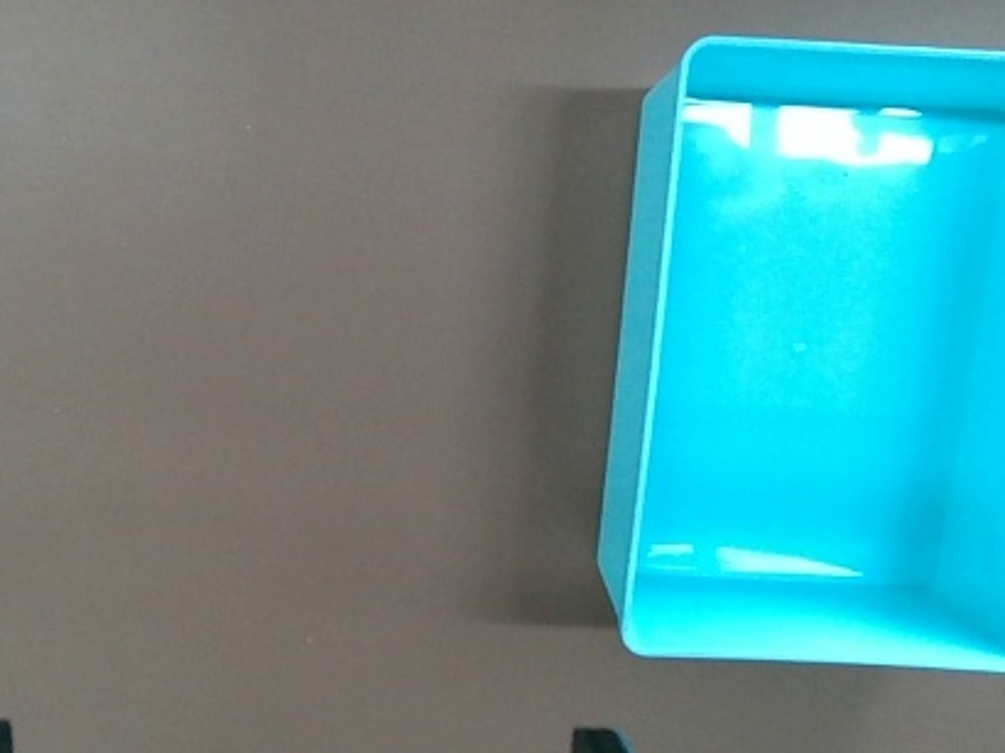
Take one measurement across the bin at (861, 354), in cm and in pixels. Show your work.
Real size ~ 31.7 cm
Edges: (855, 662), (887, 47)
Size in the image = sqrt((887 - 855)**2 + (662 - 47)**2) = 616 px
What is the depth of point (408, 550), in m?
0.606
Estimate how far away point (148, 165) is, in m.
0.566
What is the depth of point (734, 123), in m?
0.555
